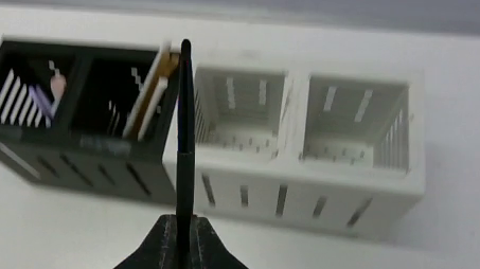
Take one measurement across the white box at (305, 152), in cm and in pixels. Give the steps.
Actual size: about 14.9 cm
Endpoints: (300, 227), (313, 63)
Size in the image = sqrt((313 - 300)^2 + (227 - 63)^2) = 165 px
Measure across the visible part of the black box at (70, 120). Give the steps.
Actual size: about 14.6 cm
Endpoints: (66, 188), (76, 46)
Size in the image = sqrt((76 - 66)^2 + (188 - 46)^2) = 142 px
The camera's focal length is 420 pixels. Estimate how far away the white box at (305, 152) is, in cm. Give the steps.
Distance = focal length * actual size / size in the image = 420 * 14.9 / 165 = 37.9 cm
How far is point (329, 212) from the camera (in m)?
0.34
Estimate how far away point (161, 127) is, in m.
0.34
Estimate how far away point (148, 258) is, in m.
0.10
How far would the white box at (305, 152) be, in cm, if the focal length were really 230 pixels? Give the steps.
Distance = focal length * actual size / size in the image = 230 * 14.9 / 165 = 20.8 cm
